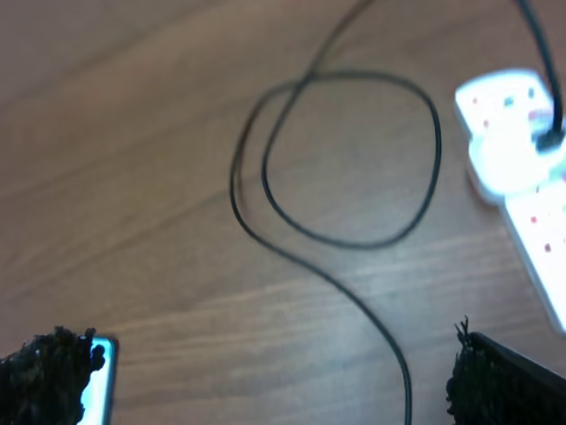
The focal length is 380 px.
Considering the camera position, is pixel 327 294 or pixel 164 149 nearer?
pixel 327 294

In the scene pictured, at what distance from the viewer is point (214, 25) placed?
477mm

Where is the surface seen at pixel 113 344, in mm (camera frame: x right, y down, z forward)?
(-180, 139, 401)

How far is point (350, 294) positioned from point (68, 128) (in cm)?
44.0

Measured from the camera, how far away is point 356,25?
40.9 cm

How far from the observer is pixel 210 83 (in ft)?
1.493

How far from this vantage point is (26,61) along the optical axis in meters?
0.515

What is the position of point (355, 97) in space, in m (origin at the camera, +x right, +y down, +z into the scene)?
(0.073, -0.116, 0.388)

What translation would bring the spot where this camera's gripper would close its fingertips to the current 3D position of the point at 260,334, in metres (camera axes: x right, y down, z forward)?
(-0.020, 0.080, 0.263)

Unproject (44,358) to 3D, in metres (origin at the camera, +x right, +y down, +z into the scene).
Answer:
(-0.048, 0.029, 0.075)

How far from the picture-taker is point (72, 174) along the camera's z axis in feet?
1.616

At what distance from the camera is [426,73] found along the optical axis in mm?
370

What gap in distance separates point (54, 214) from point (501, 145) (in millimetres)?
500

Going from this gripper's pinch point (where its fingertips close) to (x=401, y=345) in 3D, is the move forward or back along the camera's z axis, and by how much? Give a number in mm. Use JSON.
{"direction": "forward", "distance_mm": 221}

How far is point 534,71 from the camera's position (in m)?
0.337

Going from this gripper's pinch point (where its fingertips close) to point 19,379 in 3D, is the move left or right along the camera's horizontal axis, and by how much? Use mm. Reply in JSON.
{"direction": "left", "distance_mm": 46}

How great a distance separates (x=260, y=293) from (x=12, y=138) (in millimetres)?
462

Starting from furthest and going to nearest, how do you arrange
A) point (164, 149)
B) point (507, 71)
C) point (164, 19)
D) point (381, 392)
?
point (164, 19) > point (164, 149) > point (507, 71) > point (381, 392)

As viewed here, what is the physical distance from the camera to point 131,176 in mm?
459

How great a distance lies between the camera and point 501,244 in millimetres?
311

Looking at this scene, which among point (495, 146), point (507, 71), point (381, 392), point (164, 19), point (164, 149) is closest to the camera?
point (495, 146)

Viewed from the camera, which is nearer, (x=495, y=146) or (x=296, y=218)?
(x=495, y=146)

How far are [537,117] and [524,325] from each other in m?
0.162

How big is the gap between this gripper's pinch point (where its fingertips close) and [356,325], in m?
0.254

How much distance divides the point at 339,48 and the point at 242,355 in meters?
0.328

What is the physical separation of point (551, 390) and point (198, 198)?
0.381 meters

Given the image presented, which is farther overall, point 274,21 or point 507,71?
point 274,21
